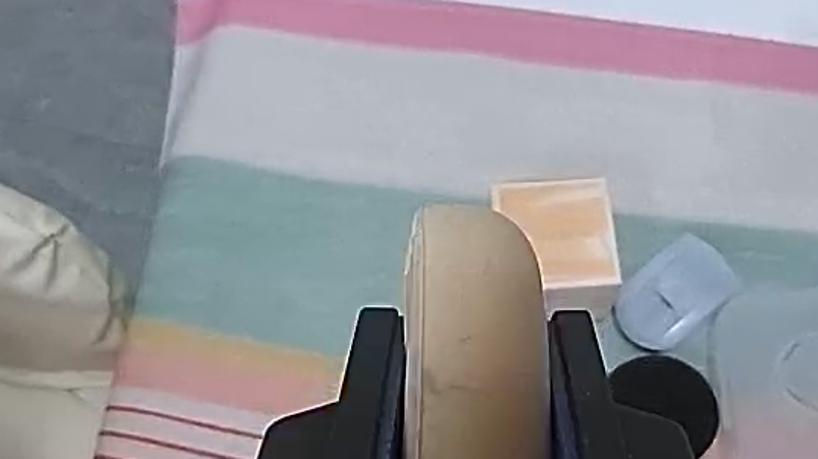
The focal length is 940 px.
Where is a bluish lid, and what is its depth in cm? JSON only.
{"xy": [675, 286], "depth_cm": 40.7}
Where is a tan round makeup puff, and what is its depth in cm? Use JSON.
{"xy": [478, 446], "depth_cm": 9.3}
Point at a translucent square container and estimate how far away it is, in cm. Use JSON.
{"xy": [805, 377], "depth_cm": 36.8}
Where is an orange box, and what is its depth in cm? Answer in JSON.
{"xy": [561, 233], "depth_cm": 38.7}
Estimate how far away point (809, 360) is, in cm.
37.3
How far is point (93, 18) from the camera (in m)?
1.08
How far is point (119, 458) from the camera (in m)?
0.37
